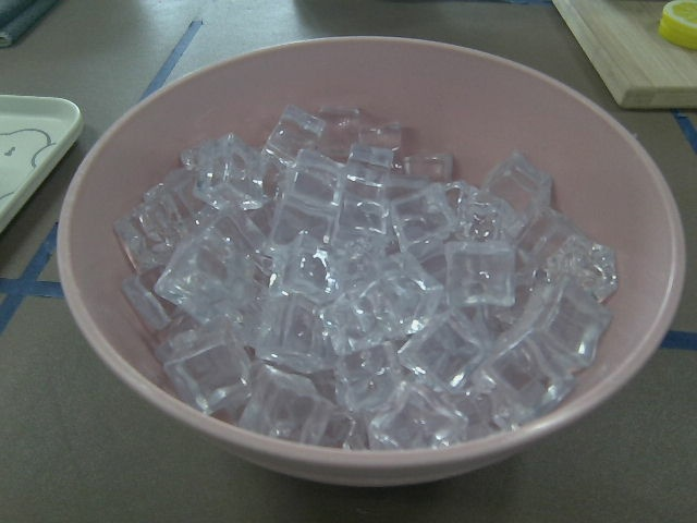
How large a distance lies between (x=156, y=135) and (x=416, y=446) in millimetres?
160

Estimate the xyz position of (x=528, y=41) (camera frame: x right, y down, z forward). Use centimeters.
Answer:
(15.9, -19.6, 44.6)

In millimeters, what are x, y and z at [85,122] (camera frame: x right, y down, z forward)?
(-190, -102, 365)

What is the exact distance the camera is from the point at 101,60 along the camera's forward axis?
42.7 centimetres

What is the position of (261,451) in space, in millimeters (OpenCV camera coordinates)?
(-19, 42, 113)

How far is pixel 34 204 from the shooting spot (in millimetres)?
307

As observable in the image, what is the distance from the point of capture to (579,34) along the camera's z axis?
1.431ft

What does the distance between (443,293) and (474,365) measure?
30mm

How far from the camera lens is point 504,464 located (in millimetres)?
203

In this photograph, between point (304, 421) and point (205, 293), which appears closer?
point (304, 421)

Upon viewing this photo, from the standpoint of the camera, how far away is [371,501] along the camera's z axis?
194 millimetres

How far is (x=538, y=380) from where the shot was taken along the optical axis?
0.15 metres

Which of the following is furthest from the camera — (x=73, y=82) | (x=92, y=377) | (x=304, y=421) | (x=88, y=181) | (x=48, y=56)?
(x=48, y=56)

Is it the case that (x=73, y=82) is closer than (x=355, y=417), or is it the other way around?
(x=355, y=417)

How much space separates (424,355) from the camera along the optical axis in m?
0.17

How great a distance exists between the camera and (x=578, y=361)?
6.26 inches

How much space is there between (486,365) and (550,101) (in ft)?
0.39

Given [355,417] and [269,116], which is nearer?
[355,417]

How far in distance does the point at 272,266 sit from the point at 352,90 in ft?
0.34

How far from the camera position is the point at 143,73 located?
413 mm

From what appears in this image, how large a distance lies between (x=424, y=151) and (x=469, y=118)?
2.7cm

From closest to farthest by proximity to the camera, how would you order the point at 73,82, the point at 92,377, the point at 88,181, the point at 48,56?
the point at 88,181
the point at 92,377
the point at 73,82
the point at 48,56

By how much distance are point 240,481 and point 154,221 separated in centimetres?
10.7
